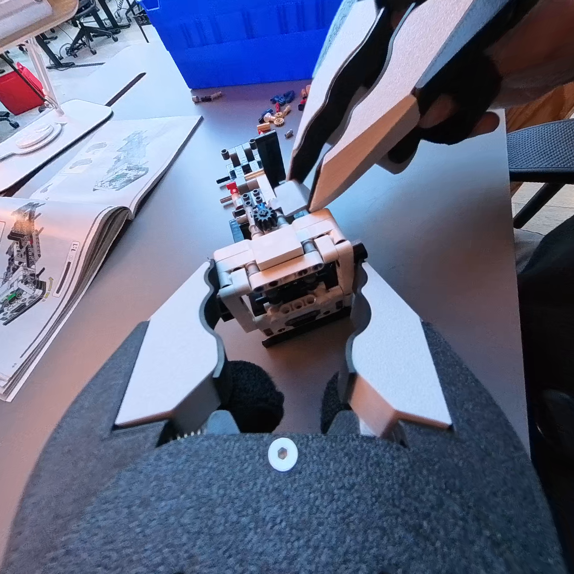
[request] How far from the camera would you say the lego model at x=279, y=267 is, in centimeters? Answer in JSON.
[reply] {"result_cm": 12.4}
[request] What distance is there between the lego model at x=279, y=267 and the blue bin at x=248, y=40, in centimeters? Answer in JSON.
[reply] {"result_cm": 37.3}
[request] what depth is the point at x=487, y=534 at
In centimeters, please. Answer in JSON.
[reply] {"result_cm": 4.0}
[request] How far is the blue bin at x=248, y=40 from me, looking through this camera, in centimeters? Answer in JSON.
[reply] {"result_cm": 31.8}
[request] Tell me the distance from the camera to the point at x=549, y=433. In centimeters, please. Answer in JSON.
[reply] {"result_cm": 12.3}
